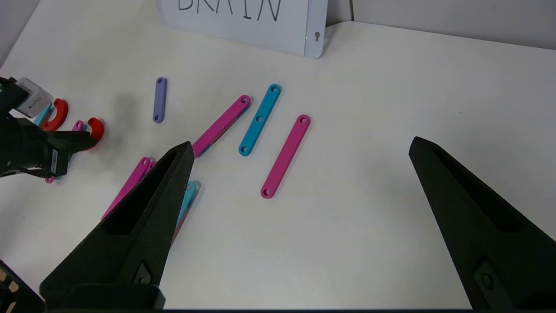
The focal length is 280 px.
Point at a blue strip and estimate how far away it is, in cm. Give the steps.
Pixel: (273, 92)
Edge pixels: (242, 154), (277, 84)
Size in the image = sqrt((277 - 242)^2 + (154 - 84)^2) = 78 px
Actual size ≈ 11.9 cm
Distance = focal length * actual size / size in the image = 280 * 11.9 / 78 = 42.7 cm
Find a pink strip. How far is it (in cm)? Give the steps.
Pixel: (302, 124)
Edge pixels: (264, 198), (306, 115)
Size in the image = sqrt((306 - 264)^2 + (198 - 115)^2) = 93 px
Actual size ≈ 13.0 cm
Distance = focal length * actual size / size in the image = 280 * 13.0 / 93 = 39.1 cm
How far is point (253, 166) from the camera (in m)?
0.41
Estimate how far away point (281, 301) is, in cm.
35.0
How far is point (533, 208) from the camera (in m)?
0.30
